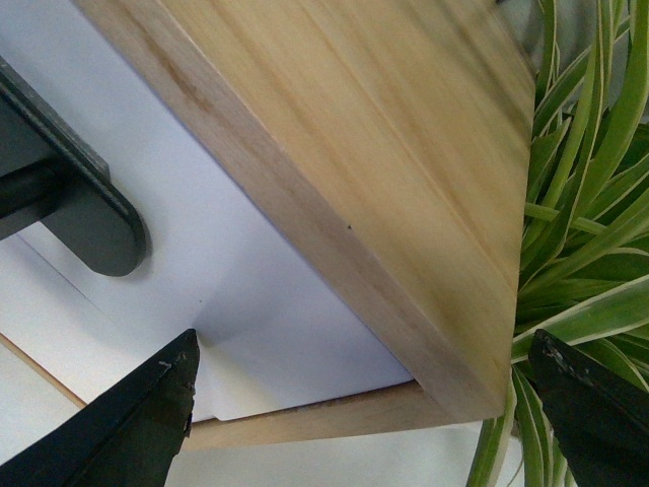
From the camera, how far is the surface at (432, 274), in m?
~0.071 m
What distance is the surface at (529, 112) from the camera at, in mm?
~175 mm
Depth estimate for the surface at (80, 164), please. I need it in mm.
~76 mm
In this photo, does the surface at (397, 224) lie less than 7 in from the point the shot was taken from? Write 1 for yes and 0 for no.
1
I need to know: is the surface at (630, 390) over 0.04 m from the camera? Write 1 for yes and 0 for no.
1
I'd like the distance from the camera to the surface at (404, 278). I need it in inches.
~2.6 in
